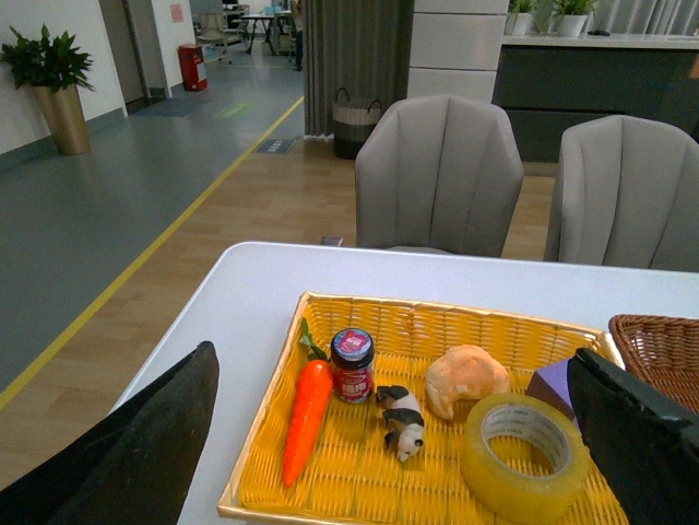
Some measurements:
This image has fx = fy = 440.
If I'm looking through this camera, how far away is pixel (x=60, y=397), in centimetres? Estimated at 144.2 centimetres.
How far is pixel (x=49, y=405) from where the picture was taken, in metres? It's about 1.416 metres away.
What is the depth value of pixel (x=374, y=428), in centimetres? 47.0 centimetres, roughly.
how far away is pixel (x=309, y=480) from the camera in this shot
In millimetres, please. It's roughly 417 millimetres from the lens.
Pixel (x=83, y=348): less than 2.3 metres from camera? Yes.
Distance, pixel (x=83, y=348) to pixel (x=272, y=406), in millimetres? Somewhere around 1540 millimetres.
